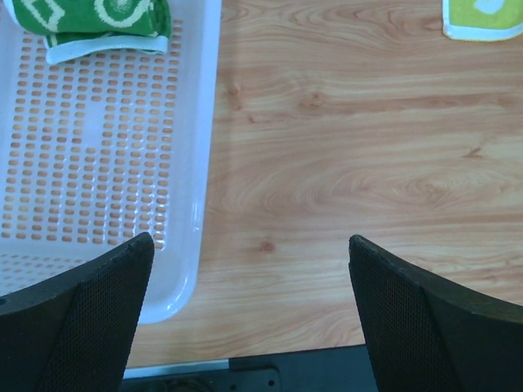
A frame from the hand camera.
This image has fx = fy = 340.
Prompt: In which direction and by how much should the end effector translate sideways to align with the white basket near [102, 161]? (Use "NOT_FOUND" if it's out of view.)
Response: left 0.160 meters

